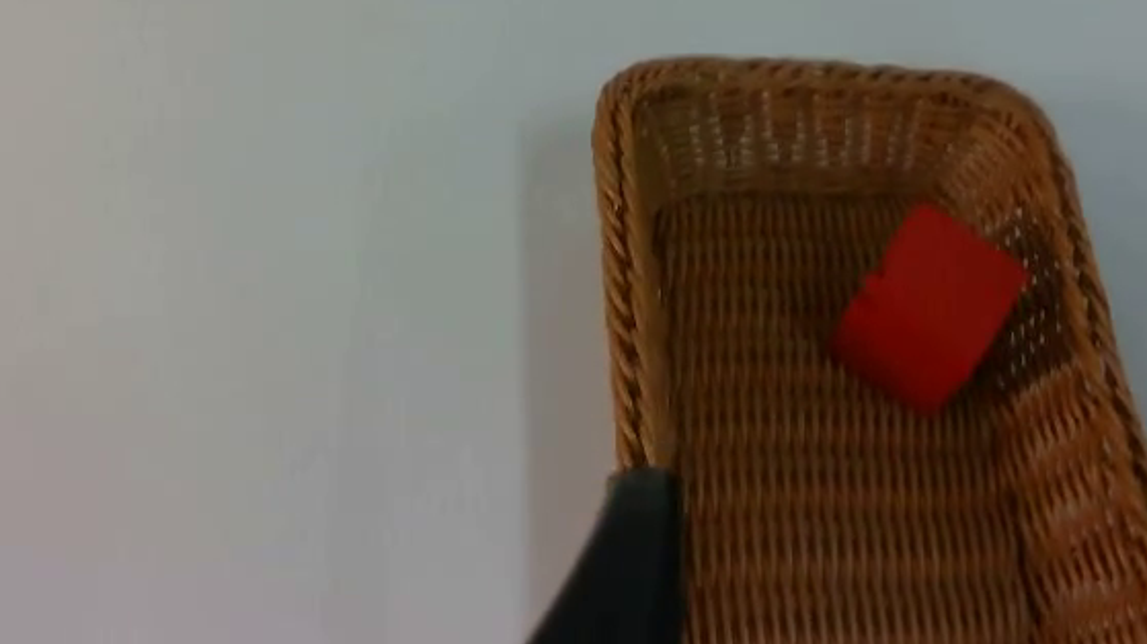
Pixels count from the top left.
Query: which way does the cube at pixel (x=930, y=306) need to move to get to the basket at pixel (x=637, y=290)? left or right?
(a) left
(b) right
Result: (a) left
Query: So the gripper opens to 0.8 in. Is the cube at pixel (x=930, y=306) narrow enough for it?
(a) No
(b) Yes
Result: (a) No
